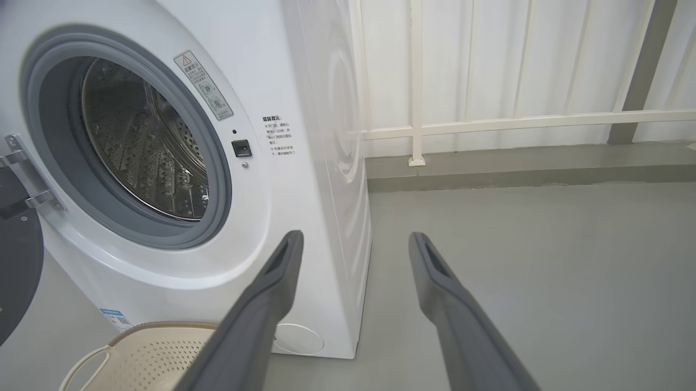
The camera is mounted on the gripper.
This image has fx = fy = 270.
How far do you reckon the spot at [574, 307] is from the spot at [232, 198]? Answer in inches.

Approximately 28.4 inches.

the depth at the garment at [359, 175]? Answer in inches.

I don't see any garment in this image.

